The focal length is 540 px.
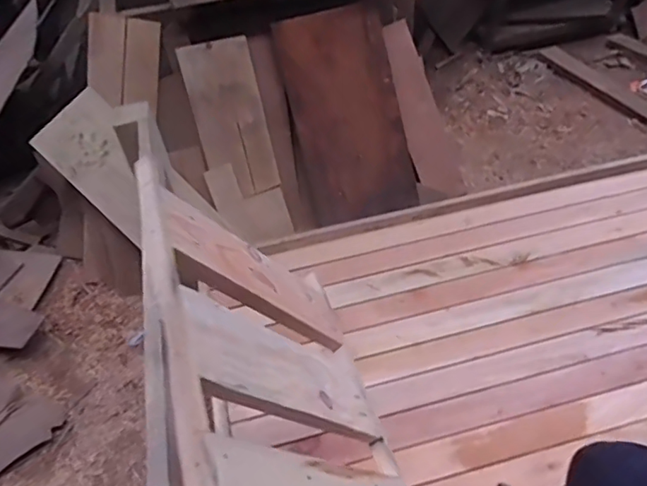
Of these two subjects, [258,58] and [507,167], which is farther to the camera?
[507,167]

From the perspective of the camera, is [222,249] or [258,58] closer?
[222,249]

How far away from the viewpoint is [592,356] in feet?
3.963

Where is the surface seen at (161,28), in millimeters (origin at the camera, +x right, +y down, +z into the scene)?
(-473, -626, 1587)

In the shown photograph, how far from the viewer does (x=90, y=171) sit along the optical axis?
1.615m

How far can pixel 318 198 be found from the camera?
1.839 m

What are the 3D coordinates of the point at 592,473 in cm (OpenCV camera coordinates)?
(31.1, 26.6, 62.6)

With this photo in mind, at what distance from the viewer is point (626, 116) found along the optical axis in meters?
2.266

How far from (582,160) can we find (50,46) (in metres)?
2.105

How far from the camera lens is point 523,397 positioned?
1.155 m

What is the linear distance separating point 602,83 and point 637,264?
1.328 metres

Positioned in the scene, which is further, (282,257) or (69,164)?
(69,164)

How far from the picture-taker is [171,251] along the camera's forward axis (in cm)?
54.1

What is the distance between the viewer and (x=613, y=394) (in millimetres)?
1131

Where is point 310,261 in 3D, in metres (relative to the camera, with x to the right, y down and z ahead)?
(-0.034, 0.049, 1.412)

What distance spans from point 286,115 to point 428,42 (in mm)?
1079

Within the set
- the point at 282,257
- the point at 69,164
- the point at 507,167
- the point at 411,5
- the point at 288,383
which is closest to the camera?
the point at 288,383

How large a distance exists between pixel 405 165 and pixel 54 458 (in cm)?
137.3

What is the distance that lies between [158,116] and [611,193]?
4.346ft

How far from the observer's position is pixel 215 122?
5.573 feet

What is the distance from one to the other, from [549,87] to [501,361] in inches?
64.35

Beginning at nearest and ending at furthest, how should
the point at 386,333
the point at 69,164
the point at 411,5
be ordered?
the point at 386,333 → the point at 69,164 → the point at 411,5

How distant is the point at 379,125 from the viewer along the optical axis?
180.2cm
